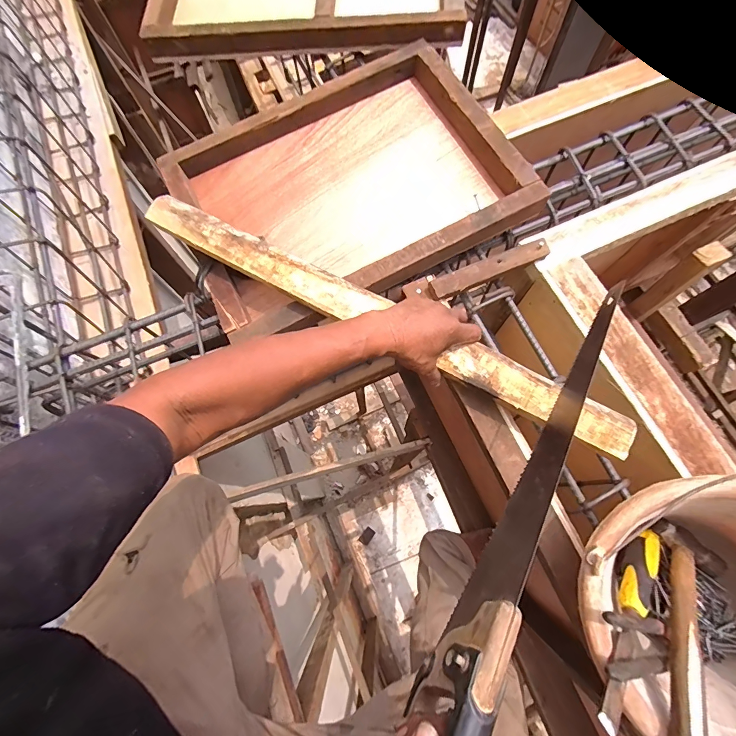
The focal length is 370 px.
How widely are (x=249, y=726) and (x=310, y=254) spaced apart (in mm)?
624

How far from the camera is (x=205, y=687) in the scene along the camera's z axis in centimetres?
40.8

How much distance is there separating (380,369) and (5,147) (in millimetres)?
1038

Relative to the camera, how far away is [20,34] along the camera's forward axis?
1.323 meters

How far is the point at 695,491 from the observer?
1.132ft

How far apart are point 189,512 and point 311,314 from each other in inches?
13.23

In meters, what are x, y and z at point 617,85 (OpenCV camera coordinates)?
(0.455, -0.516, 0.671)

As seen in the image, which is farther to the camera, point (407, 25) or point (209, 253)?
point (407, 25)

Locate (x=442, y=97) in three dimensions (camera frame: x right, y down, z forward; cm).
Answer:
(13.0, -47.6, 64.6)

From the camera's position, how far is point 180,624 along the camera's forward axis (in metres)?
0.435

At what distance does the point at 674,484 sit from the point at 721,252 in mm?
676

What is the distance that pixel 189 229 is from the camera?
21.17 inches

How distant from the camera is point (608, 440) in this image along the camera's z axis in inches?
17.16

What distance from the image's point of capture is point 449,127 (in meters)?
0.652

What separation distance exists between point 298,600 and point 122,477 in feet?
6.533

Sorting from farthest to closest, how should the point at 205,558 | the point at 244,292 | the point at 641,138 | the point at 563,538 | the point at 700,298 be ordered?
1. the point at 700,298
2. the point at 641,138
3. the point at 244,292
4. the point at 205,558
5. the point at 563,538

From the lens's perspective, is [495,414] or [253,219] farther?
[253,219]

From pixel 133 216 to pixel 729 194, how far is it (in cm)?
137.2

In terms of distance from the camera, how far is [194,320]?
1.979ft

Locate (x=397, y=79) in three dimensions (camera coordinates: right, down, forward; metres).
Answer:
(0.055, -0.535, 0.682)

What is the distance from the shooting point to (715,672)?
0.401 meters

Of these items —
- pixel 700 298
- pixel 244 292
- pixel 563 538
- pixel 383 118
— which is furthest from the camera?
pixel 700 298
